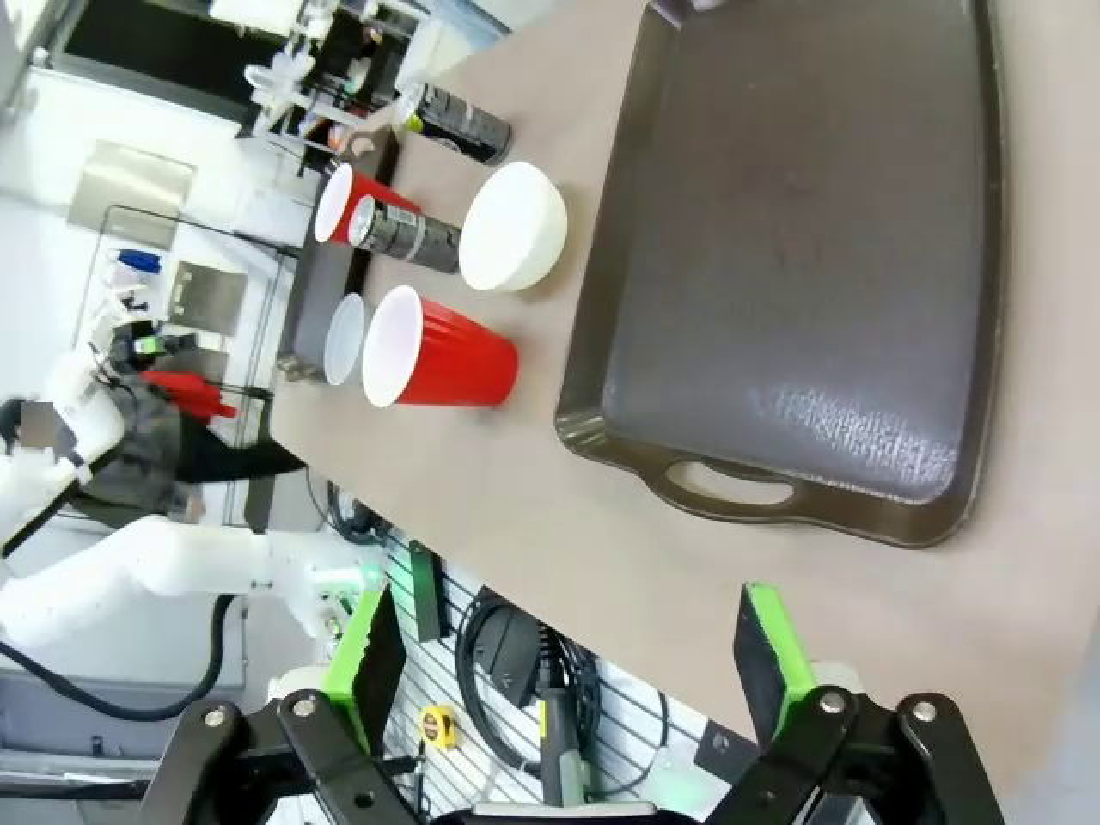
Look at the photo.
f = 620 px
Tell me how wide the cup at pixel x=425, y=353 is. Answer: roughly 8.0 centimetres
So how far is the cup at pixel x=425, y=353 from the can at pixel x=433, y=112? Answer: roughly 26.4 centimetres
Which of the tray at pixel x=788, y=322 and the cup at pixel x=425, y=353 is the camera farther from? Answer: the cup
